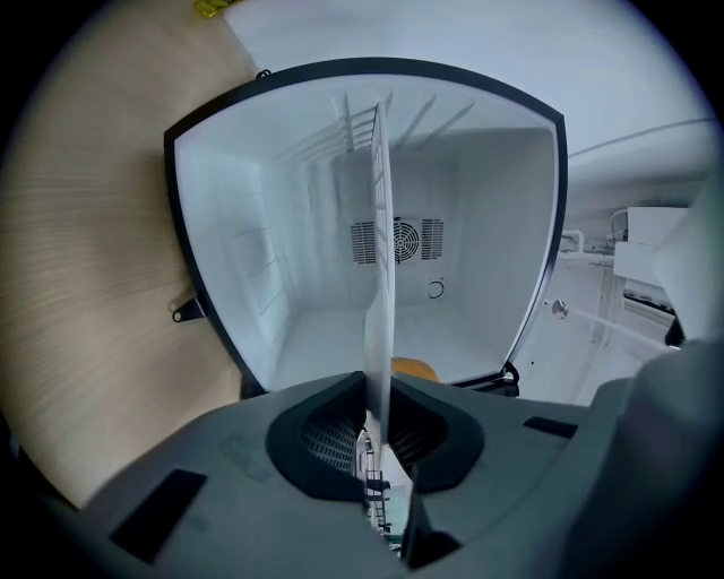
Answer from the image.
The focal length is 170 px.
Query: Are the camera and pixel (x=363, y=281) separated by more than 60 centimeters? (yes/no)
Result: no
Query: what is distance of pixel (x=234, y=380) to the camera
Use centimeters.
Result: 21.2 centimeters
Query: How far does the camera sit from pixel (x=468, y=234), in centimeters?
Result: 28.8 centimeters
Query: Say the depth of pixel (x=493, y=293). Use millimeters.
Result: 240 millimeters
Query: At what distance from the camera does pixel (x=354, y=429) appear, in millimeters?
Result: 91 millimeters
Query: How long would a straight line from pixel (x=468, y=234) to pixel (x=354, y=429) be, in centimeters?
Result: 34.3 centimeters
